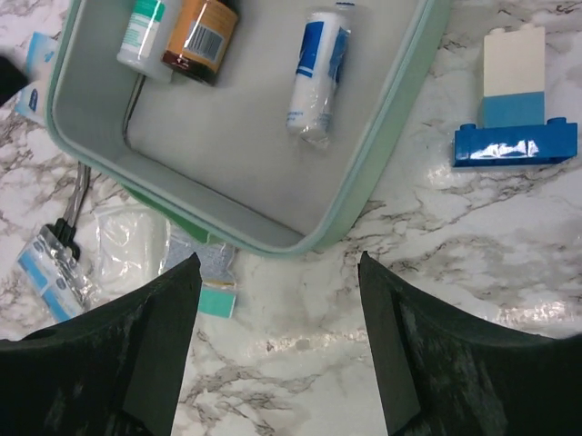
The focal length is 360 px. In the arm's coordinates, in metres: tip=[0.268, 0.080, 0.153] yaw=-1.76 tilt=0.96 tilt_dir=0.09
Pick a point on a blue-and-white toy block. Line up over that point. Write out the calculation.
Blue-and-white toy block: pixel (550, 143)
Where the gripper would land: (352, 250)
Gap right in the picture ≈ 0.124 m
Gap up in the picture ≈ 0.064 m
Picture right, in the arm's axes = (cos(yaw), sin(yaw)) = (cos(-1.76), sin(-1.76)) = (-0.188, -0.982)
Picture up, in the arm's axes = (-sin(yaw), cos(yaw)) = (0.982, -0.188)
Move = gap right × picture right + gap up × picture up = 0.124 × (-0.188, -0.982) + 0.064 × (0.982, -0.188) = (0.040, -0.134) m
Target = tip + move = (0.268, 0.080) + (0.040, -0.134) = (0.308, -0.054) m
Distance to move = √(0.040² + (-0.134)²) = 0.140 m
Already lined up (within 0.02 m)? 0.140 ≥ 0.02, so no
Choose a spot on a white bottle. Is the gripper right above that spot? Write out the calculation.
White bottle: pixel (155, 17)
Where the gripper would land: (352, 250)
Gap right in the picture ≈ -0.144 m
Gap up in the picture ≈ 0.189 m
Picture right, in the arm's axes = (cos(yaw), sin(yaw)) = (cos(-1.76), sin(-1.76)) = (-0.188, -0.982)
Picture up, in the arm's axes = (-sin(yaw), cos(yaw)) = (0.982, -0.188)
Move = gap right × picture right + gap up × picture up = -0.144 × (-0.188, -0.982) + 0.189 × (0.982, -0.188) = (0.213, 0.106) m
Target = tip + move = (0.268, 0.080) + (0.213, 0.106) = (0.481, 0.186) m
Distance to move = √(0.213² + 0.106²) = 0.238 m
Lined up (within 0.02 m)? 0.238 ≥ 0.02, so no
